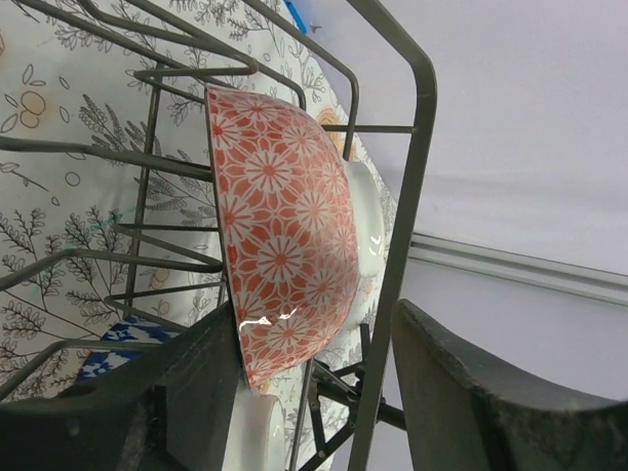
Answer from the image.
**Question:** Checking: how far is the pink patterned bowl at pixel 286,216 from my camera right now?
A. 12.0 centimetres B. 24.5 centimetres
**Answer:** A.

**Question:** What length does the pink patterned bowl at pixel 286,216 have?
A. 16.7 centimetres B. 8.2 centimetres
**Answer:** B.

